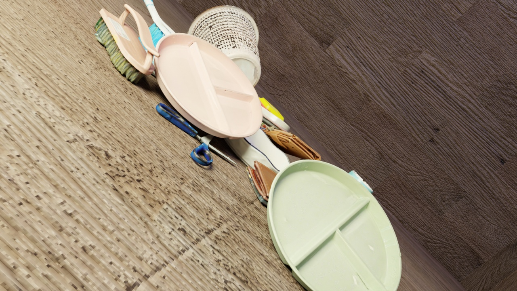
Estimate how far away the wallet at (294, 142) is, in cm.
87.7
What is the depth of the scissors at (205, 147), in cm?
57.6
